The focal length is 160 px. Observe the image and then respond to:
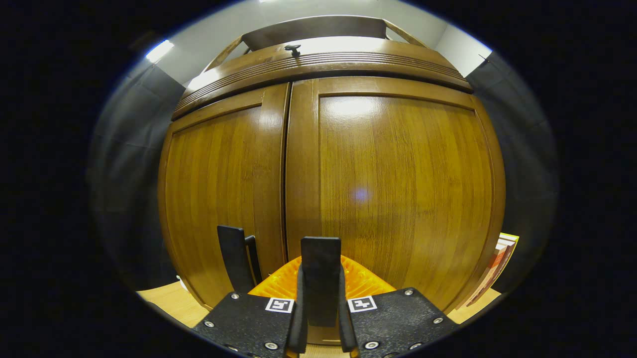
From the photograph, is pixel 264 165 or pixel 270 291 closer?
pixel 270 291

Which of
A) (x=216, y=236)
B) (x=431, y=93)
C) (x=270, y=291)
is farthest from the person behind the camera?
(x=216, y=236)

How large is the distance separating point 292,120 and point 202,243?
0.241 m

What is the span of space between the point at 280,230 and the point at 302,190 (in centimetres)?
5.4

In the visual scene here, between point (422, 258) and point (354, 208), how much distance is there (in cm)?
11.1

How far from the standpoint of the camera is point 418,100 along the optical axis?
0.142 meters

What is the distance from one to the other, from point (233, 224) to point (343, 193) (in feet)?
0.459

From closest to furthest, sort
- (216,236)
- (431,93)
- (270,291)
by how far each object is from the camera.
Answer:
(270,291), (431,93), (216,236)

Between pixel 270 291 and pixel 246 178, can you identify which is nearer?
pixel 270 291

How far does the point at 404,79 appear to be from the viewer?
144mm

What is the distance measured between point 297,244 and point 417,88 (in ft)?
0.855

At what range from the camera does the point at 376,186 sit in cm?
14.8

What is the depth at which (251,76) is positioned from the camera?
17.9 cm

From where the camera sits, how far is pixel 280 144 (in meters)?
0.166

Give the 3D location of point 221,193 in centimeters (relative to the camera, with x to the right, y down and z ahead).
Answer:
(-12.8, 1.6, 17.7)

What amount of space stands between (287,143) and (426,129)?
0.525 ft

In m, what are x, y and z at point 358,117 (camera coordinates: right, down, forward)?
(0.041, -0.080, 0.154)

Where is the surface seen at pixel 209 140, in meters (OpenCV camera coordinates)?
(-0.165, -0.071, 0.186)

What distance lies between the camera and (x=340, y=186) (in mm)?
153

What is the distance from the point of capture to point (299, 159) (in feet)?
0.527

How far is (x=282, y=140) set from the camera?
6.51 inches

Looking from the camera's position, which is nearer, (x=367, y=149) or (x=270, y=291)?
(x=270, y=291)

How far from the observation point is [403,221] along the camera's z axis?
142 millimetres
